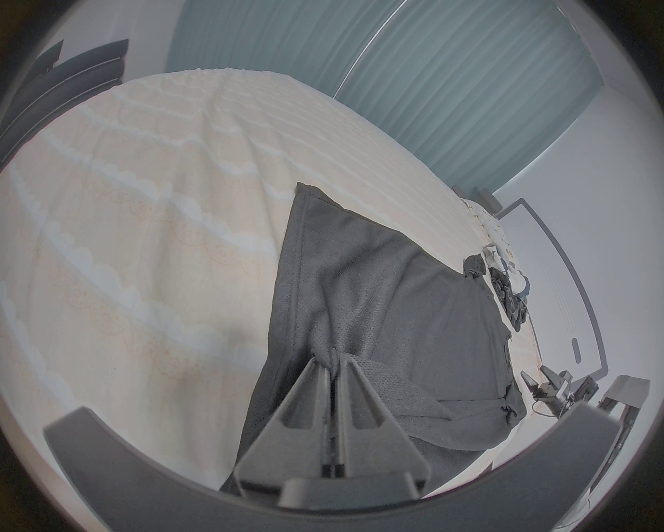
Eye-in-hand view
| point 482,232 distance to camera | 0.907 metres |
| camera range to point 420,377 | 0.140 metres |
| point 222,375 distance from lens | 0.081 metres |
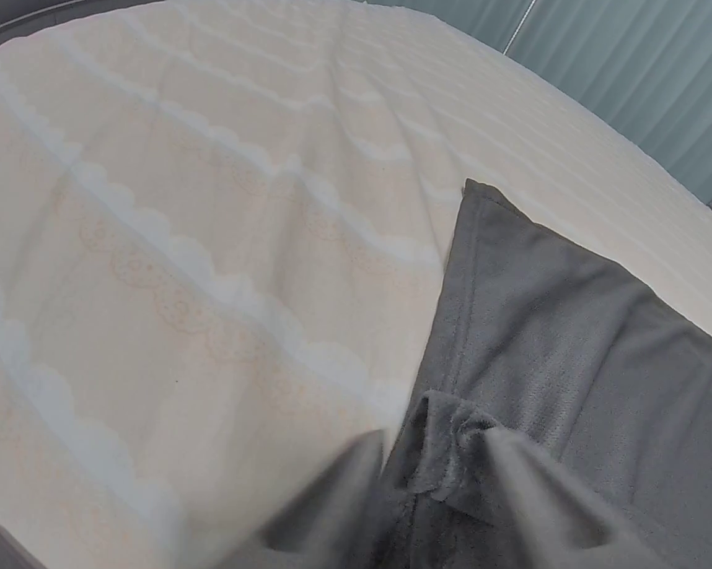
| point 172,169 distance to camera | 0.166 metres |
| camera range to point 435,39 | 0.620 metres |
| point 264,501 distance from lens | 0.093 metres |
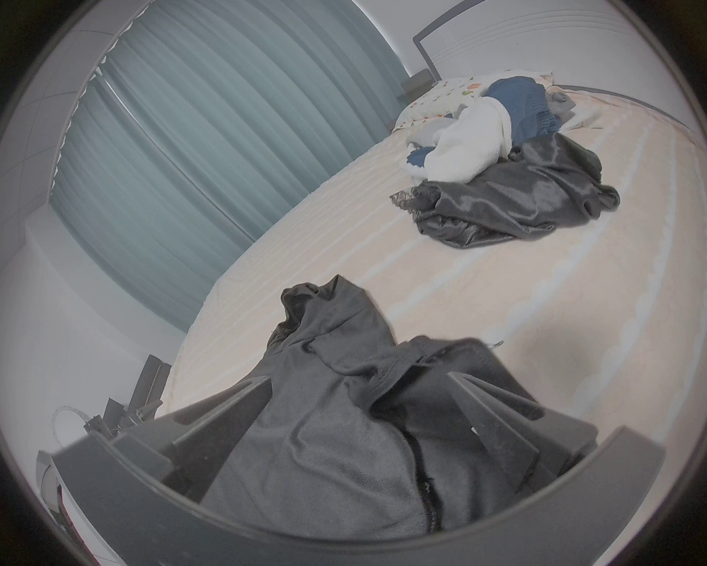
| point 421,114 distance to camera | 0.632 metres |
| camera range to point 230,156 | 1.048 metres |
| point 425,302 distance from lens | 0.177 metres |
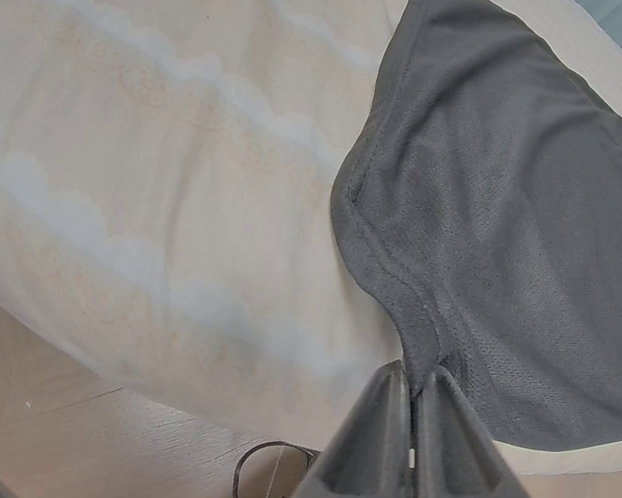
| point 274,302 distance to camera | 0.115 metres |
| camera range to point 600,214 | 0.179 metres |
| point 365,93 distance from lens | 0.156 metres |
